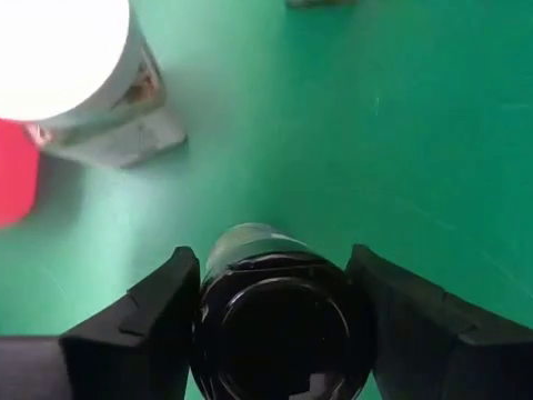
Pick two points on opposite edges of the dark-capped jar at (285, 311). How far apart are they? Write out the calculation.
Physical span ~ 4.0 cm
Edges: (199, 311), (372, 311)
Apparent span = 372 - 199 = 173 px
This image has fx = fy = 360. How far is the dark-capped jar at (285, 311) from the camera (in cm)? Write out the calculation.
Depth = focal length * physical span / apparent span = 360 * 4.0 / 173 = 8.3 cm
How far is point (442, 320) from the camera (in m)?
0.062
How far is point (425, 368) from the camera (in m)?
0.064
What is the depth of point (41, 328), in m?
0.182
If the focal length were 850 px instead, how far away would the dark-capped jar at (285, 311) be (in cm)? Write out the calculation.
Depth = focal length * physical span / apparent span = 850 * 4.0 / 173 = 19.7 cm
